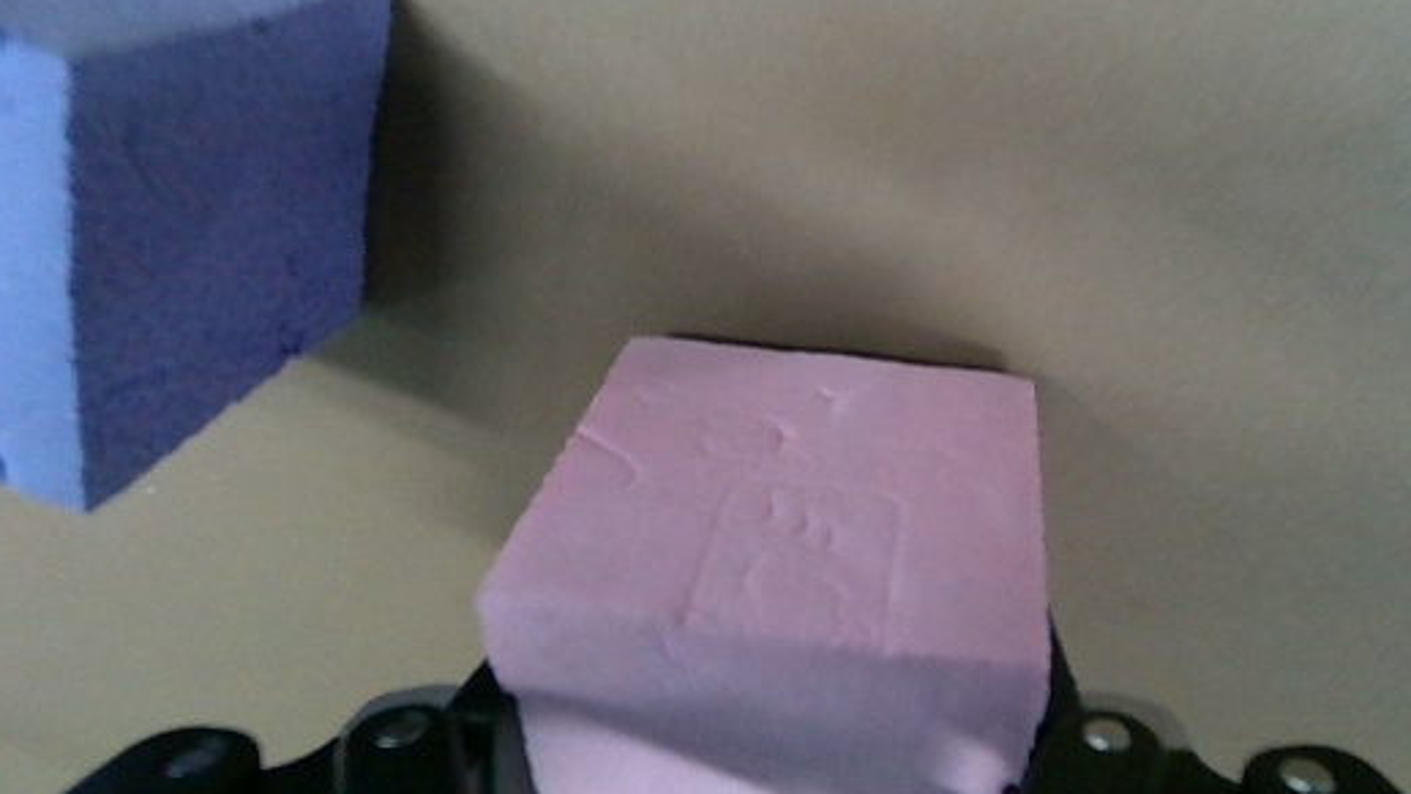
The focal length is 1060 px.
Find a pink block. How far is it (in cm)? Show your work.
Pixel: (768, 593)
Opposite edges: (484, 623), (1046, 623)
Size in pixels = 1046 - 484 = 562 px
True size ~ 6.3 cm
Depth = focal length * true size / size in pixels = 1060 * 6.3 / 562 = 11.9 cm
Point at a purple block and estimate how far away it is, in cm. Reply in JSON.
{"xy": [178, 75], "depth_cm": 12.1}
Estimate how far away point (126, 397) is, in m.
0.13
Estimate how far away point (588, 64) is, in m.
0.16
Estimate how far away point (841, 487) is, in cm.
13.6
